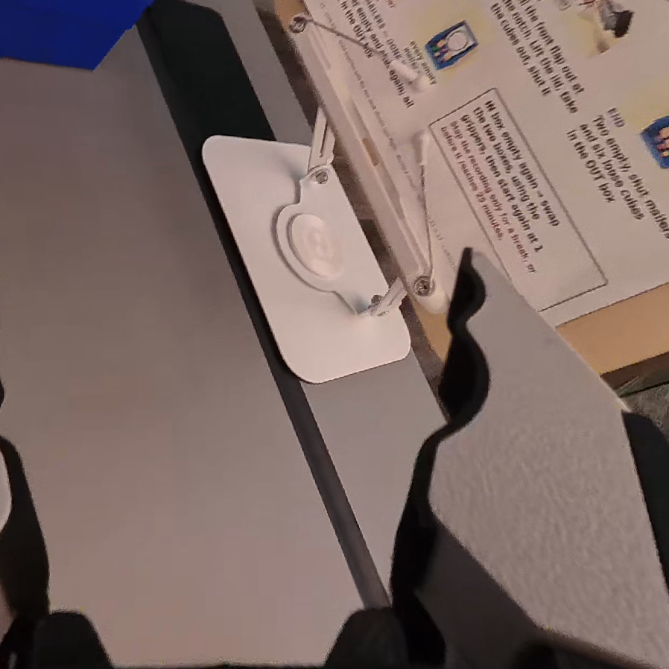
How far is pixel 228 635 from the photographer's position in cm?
33.7

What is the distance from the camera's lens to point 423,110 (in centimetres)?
37.0

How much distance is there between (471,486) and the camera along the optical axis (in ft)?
0.27

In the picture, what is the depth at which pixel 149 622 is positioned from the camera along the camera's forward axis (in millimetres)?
306

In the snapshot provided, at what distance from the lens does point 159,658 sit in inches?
11.94

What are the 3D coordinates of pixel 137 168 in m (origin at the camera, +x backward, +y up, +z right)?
(-0.420, 0.124, -0.151)

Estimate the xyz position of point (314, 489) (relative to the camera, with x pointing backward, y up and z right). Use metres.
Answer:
(-0.422, -0.105, -0.021)

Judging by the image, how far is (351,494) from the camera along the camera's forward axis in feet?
1.47

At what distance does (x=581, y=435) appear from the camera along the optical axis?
0.09 meters

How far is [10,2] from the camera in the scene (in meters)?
0.33

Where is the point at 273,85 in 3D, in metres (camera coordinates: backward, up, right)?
(-0.599, 0.256, -0.069)

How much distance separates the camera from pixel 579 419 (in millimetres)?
93
